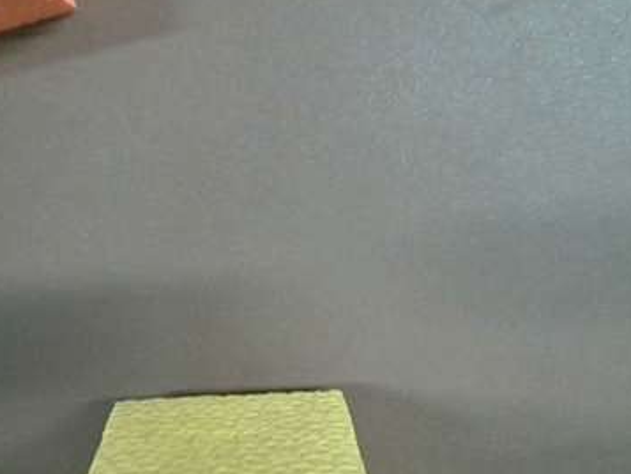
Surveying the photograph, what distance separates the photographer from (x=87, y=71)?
0.607 feet

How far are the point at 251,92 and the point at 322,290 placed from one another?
57 mm

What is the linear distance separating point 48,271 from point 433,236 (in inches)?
4.24

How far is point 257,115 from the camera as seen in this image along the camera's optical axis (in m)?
0.19

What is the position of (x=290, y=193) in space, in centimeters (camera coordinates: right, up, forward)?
(-0.7, 1.2, 18.7)

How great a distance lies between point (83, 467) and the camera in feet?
0.63

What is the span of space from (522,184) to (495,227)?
0.044 feet

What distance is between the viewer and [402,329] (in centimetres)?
19.0

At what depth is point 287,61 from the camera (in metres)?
0.18

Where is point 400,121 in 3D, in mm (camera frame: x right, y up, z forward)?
(23, 31, 187)

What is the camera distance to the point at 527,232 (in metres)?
0.19

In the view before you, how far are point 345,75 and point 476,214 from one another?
52 millimetres

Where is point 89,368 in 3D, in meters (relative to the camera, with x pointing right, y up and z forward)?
(-0.064, -0.038, 0.190)

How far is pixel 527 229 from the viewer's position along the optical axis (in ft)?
0.62

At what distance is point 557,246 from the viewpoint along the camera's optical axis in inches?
7.44

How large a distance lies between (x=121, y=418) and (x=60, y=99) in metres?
0.09

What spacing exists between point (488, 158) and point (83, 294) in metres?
0.12

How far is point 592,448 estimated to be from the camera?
193 millimetres

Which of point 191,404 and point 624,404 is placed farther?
point 624,404
